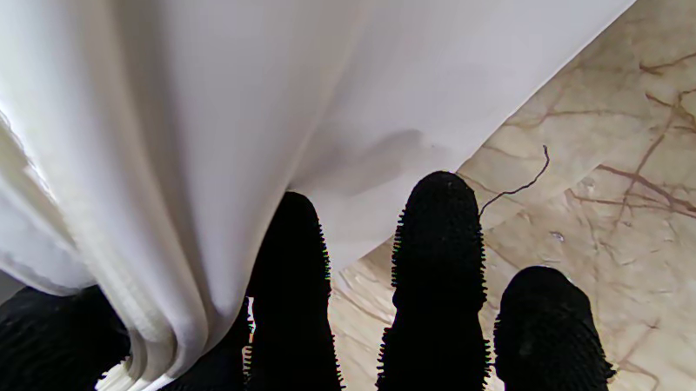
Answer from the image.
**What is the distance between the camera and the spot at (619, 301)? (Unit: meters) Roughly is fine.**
About 0.16 m.

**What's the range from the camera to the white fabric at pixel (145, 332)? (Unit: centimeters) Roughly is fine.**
About 9 cm.

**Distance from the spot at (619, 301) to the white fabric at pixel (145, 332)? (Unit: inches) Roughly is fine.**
About 6 in.

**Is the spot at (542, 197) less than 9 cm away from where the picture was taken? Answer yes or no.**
No.

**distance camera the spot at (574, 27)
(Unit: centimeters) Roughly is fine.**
About 13 cm.

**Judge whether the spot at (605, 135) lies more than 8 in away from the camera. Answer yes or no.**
No.

